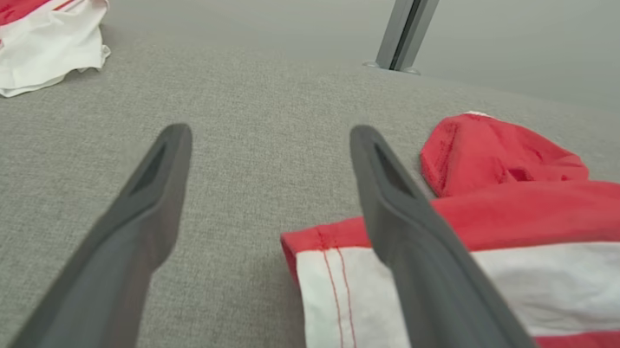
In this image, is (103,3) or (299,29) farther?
(299,29)

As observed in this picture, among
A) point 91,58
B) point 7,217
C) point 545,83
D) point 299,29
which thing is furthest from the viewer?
point 545,83

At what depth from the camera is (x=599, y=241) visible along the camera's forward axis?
0.184 m

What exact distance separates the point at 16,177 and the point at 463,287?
24.5 centimetres

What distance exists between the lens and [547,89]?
0.799m

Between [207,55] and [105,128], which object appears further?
[207,55]

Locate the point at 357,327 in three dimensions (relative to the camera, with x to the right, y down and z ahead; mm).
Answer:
(16, 52, 155)

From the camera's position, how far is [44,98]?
0.928 ft

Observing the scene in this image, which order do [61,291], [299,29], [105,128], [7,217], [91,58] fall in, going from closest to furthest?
[61,291], [7,217], [105,128], [91,58], [299,29]

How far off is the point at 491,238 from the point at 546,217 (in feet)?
0.102

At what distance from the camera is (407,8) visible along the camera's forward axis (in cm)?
68.7

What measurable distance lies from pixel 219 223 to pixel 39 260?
0.086m

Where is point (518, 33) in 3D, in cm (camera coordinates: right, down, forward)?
(36.3, -24.4, 72.6)

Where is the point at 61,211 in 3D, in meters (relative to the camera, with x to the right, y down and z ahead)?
(-0.129, 0.020, 0.218)

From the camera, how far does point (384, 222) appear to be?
0.083m

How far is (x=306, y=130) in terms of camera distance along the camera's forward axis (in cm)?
31.2

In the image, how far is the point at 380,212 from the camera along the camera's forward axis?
0.083 metres

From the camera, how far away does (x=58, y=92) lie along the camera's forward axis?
292mm

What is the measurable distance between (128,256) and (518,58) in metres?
0.827

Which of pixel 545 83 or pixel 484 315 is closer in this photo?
pixel 484 315

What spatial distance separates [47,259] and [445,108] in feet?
1.066

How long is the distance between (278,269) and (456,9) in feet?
2.074

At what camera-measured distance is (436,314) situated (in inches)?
2.66
